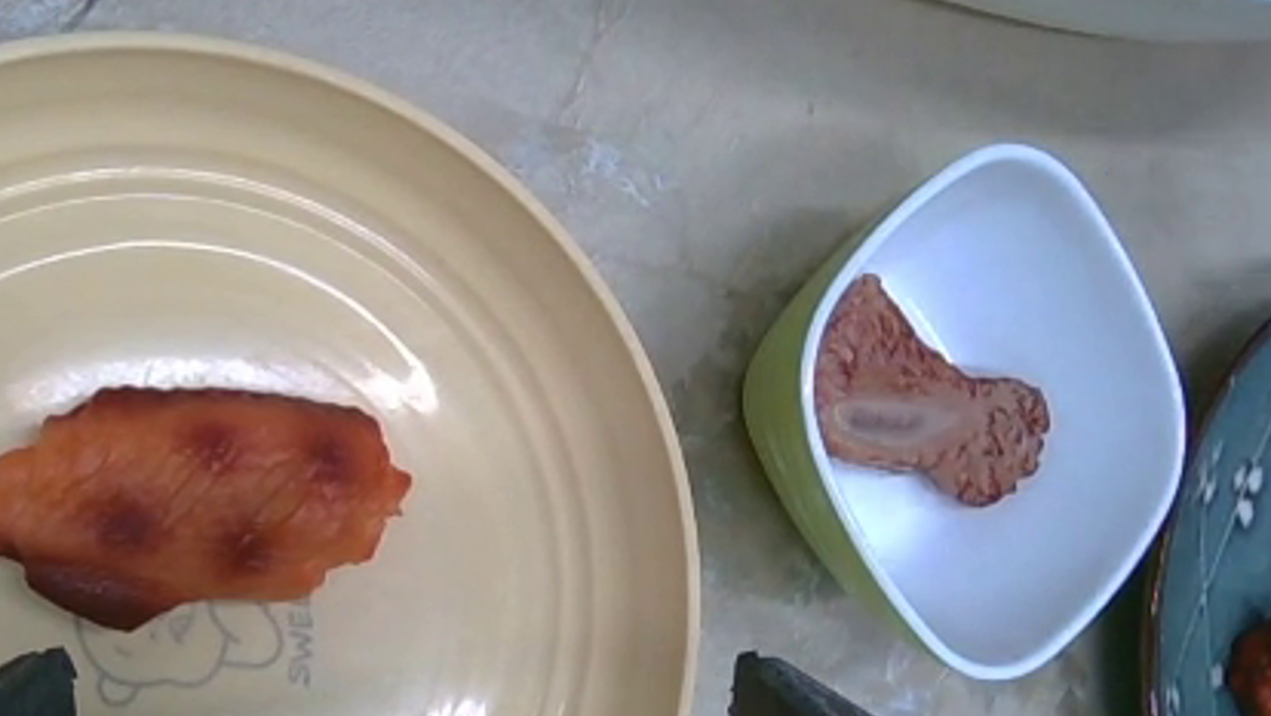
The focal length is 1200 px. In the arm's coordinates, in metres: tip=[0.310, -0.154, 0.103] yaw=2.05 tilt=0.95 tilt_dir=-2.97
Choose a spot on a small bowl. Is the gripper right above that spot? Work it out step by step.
Small bowl: pixel (1002, 256)
Spot straight below the gripper: (232, 626)
Gap right in the image ≈ 0.177 m
Gap up in the image ≈ 0.084 m
Image right, in the arm's axes = (cos(yaw), sin(yaw)) = (cos(2.05), sin(2.05)) = (-0.461, 0.887)
Image up, in the arm's axes = (-sin(yaw), cos(yaw)) = (-0.887, -0.461)
Move = gap right * image right + gap up * image up = 0.177 * (-0.461, 0.887) + 0.084 * (-0.887, -0.461) = (-0.156, 0.118) m
Goal = tip + move = (0.310, -0.154) + (-0.156, 0.118) = (0.154, -0.036) m
Length of the move = sqrt((-0.156)^2 + 0.118^2) = 0.196 m
Lined up (within 0.02 m)? 0.196 >= 0.02, so no
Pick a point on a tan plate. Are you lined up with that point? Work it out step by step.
Tan plate: pixel (38, 222)
Spot straight below the gripper: (232, 626)
Gap right in the image ≈ -0.036 m
Gap up in the image ≈ 0.074 m
Image right, in the arm's axes = (cos(yaw), sin(yaw)) = (cos(2.05), sin(2.05)) = (-0.461, 0.887)
Image up, in the arm's axes = (-sin(yaw), cos(yaw)) = (-0.887, -0.461)
Move = gap right * image right + gap up * image up = -0.036 * (-0.461, 0.887) + 0.074 * (-0.887, -0.461) = (-0.049, -0.066) m
Goal = tip + move = (0.310, -0.154) + (-0.049, -0.066) = (0.261, -0.220) m
Length of the move = sqrt((-0.049)^2 + (-0.066)^2) = 0.082 m
Lined up (within 0.02 m)? 0.082 >= 0.02, so no
